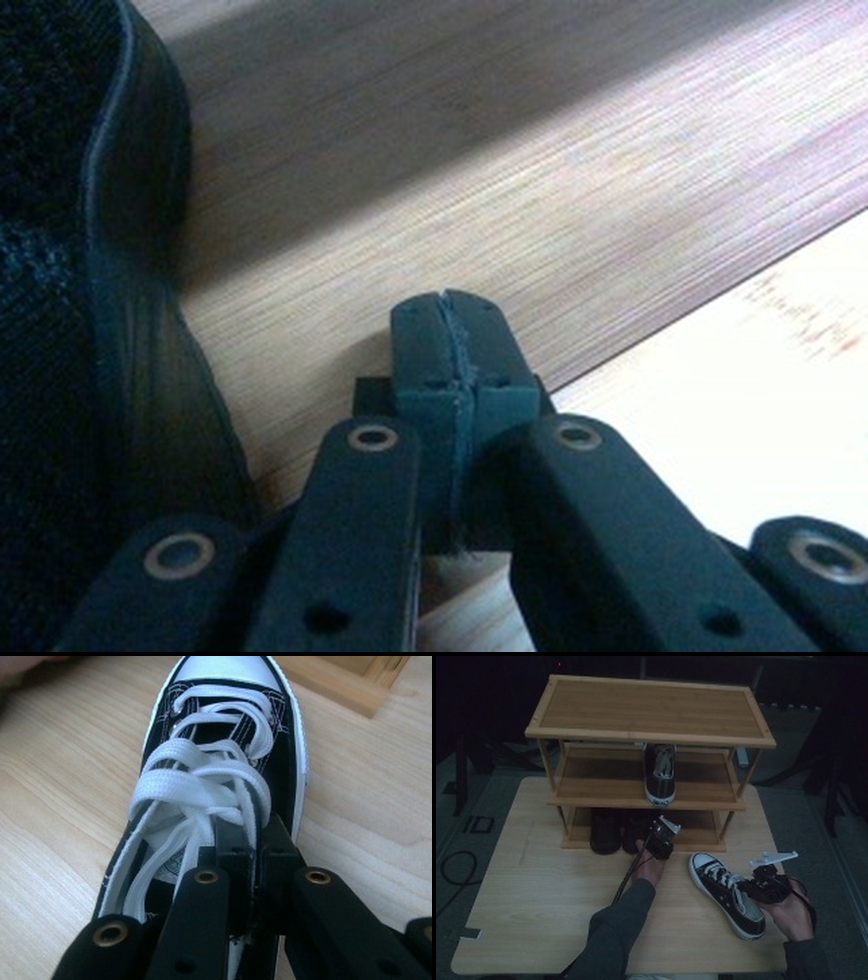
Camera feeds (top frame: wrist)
farther of the surface at (412, 85) and the surface at (429, 594): surface at (412, 85)
3D distance between the surface at (776, 67) and the surface at (804, 128) (cm): 2.1
distance camera to the surface at (776, 67) (cm): 15.1
the surface at (725, 179)/the surface at (229, 101) farther from lens: surface at (229, 101)
